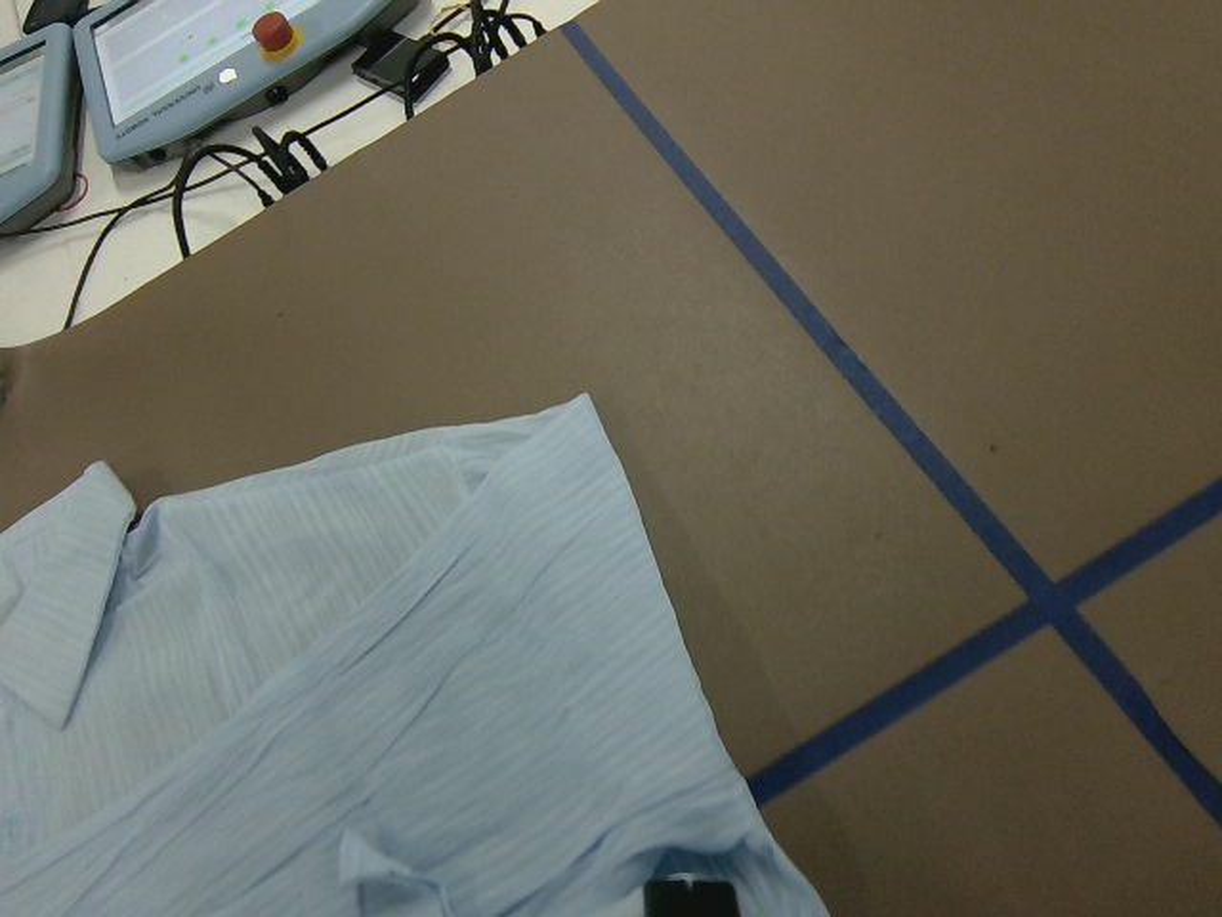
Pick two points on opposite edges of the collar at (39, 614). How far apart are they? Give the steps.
True size ≈ 10.8 cm
Edge pixels: (15, 695), (81, 476)
Size in the image = √((81 − 15)² + (695 − 476)²) = 229 px
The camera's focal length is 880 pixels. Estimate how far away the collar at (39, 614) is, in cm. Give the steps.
Depth = focal length × true size ÷ size in the image = 880 × 10.8 ÷ 229 = 41.5 cm
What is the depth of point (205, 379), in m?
0.461
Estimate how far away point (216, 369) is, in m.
0.462
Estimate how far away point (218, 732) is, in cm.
36.7
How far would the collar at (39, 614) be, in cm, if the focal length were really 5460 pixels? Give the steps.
Depth = focal length × true size ÷ size in the image = 5460 × 10.8 ÷ 229 = 257.5 cm
